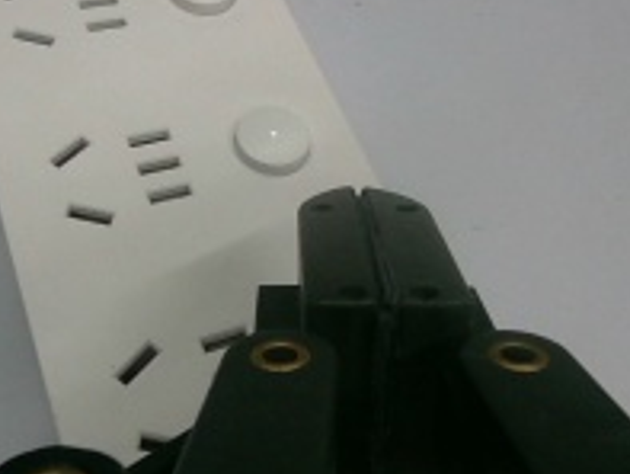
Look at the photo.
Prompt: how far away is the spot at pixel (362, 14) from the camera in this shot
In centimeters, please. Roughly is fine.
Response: approx. 20 cm

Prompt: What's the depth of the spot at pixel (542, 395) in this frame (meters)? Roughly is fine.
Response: approx. 0.07 m

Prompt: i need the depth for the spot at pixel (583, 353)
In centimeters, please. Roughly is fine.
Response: approx. 16 cm

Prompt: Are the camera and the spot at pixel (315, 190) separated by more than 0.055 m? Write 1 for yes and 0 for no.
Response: 1

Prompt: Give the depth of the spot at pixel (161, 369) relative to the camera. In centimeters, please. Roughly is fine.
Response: approx. 11 cm

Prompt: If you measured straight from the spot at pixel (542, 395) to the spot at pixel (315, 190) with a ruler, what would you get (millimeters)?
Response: approx. 69 mm

